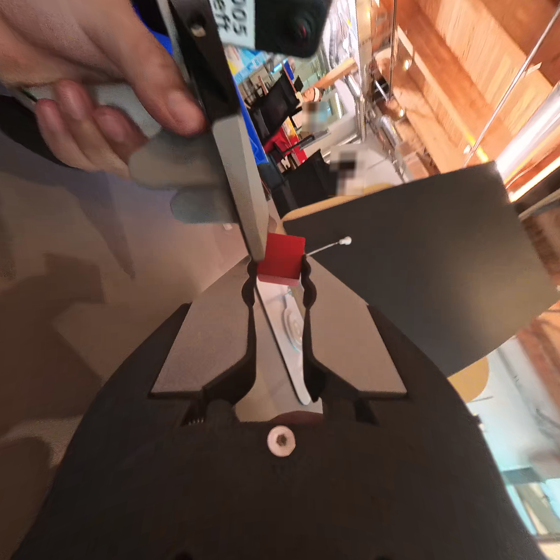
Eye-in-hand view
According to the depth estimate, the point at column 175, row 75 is 10.4 cm from the camera.
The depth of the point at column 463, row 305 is 35.8 cm.
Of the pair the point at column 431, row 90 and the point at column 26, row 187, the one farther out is the point at column 431, row 90.
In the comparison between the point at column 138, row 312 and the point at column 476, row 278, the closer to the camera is the point at column 138, row 312.
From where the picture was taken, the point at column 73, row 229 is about 16.3 cm away.
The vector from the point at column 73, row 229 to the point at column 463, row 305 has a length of 47.1 cm.
